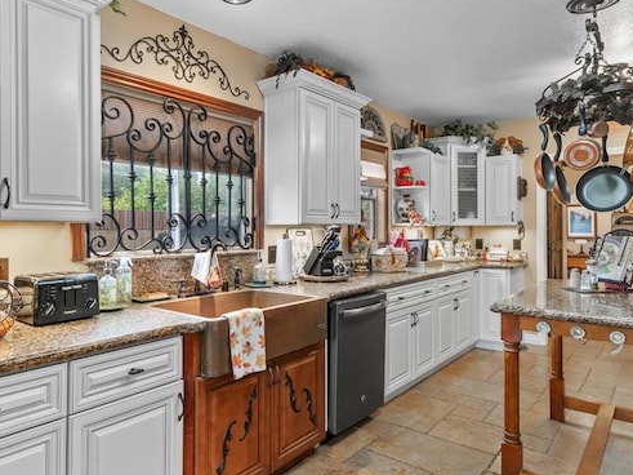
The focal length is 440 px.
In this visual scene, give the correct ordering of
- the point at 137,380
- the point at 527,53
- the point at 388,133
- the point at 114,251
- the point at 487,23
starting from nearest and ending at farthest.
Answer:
the point at 137,380 < the point at 114,251 < the point at 487,23 < the point at 527,53 < the point at 388,133

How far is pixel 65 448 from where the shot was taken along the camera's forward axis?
1409mm

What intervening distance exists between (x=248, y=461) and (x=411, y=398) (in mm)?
1790

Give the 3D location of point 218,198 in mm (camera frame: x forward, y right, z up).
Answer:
(2898, -654, 261)

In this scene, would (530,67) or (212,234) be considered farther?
(530,67)

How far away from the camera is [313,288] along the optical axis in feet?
9.43

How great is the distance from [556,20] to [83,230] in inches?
118

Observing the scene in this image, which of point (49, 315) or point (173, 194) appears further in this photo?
point (173, 194)

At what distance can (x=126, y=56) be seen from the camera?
234cm

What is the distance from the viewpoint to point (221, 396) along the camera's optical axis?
75.7 inches

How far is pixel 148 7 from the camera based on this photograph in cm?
244

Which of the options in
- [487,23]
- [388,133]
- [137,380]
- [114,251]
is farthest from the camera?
[388,133]

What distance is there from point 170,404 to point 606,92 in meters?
2.54

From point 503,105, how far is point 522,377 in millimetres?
2684

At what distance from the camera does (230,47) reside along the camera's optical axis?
9.62 ft

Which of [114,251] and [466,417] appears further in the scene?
[466,417]

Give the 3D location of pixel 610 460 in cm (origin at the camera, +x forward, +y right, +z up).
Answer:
(267, 168, -128)

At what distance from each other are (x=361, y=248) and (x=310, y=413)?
1.87 m

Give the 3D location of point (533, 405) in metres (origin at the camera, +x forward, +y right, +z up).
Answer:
(3.41, 1.60, -1.25)

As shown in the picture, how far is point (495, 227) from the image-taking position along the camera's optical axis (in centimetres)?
564

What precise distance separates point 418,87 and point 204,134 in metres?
2.17

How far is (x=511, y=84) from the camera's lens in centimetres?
404

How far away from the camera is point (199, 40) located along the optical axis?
2.72 m
